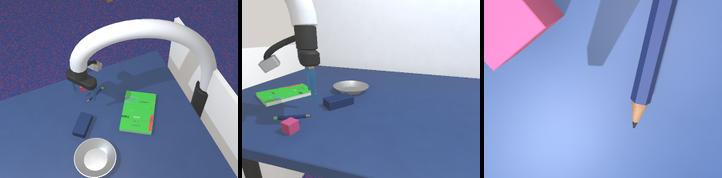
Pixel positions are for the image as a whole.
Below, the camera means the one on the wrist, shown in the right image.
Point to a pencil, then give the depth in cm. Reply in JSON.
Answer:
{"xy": [659, 24], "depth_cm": 13.3}

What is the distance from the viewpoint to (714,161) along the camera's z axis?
0.538 ft

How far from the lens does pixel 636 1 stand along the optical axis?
0.461ft

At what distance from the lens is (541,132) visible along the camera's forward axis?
0.562 ft

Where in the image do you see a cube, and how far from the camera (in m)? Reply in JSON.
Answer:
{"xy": [498, 9], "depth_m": 0.121}

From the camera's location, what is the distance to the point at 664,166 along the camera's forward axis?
0.17 m

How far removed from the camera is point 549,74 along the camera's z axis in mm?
159
